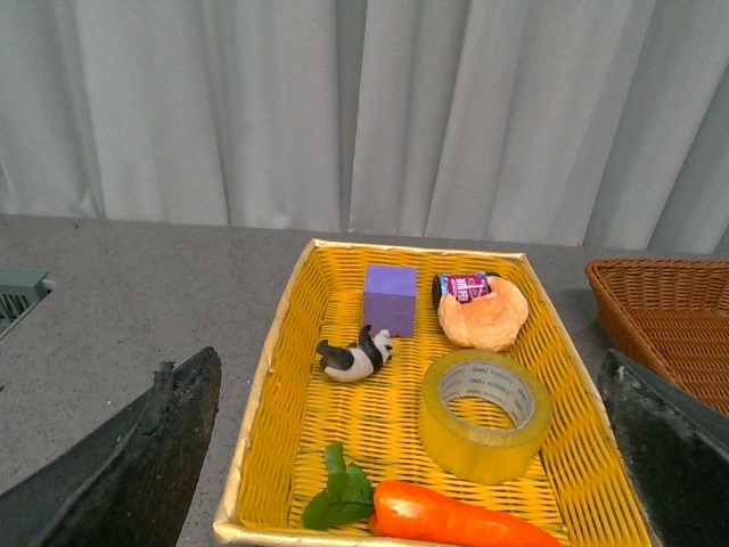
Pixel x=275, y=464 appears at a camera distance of 34 centimeters.
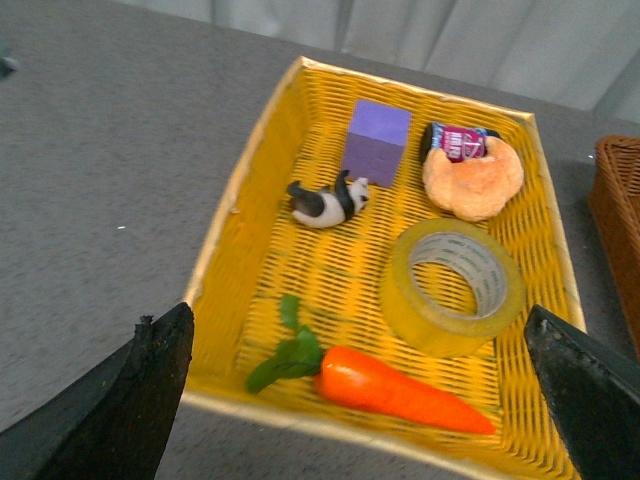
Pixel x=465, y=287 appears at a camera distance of 37 centimeters.
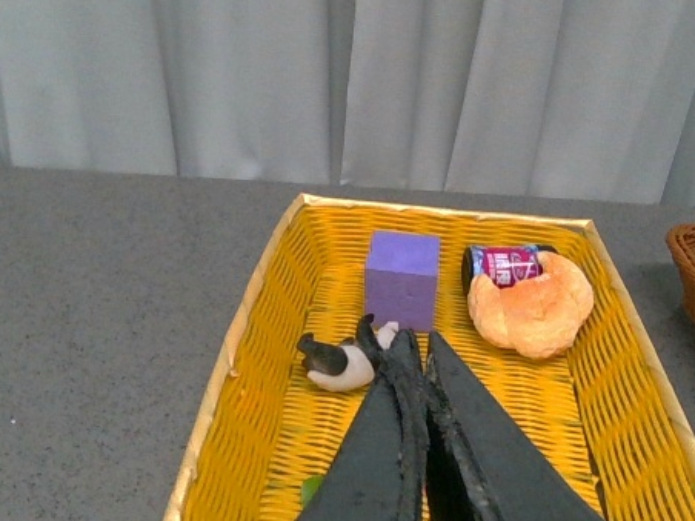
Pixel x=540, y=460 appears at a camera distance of 7 centimeters.
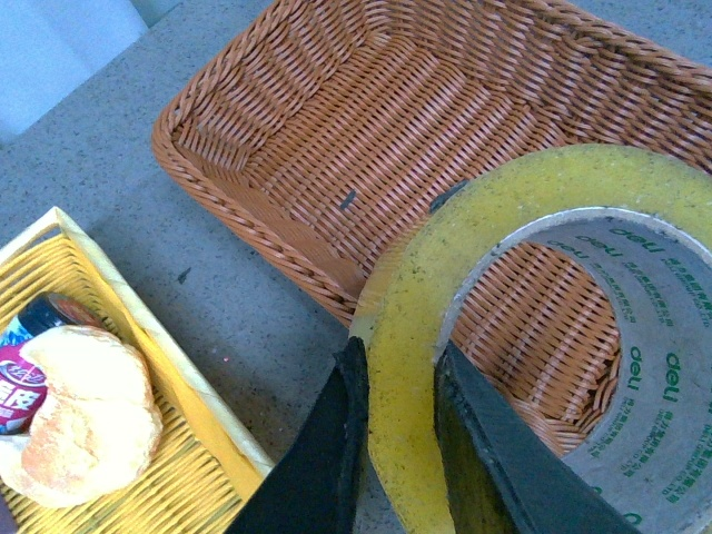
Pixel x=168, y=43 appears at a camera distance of 39 centimeters.
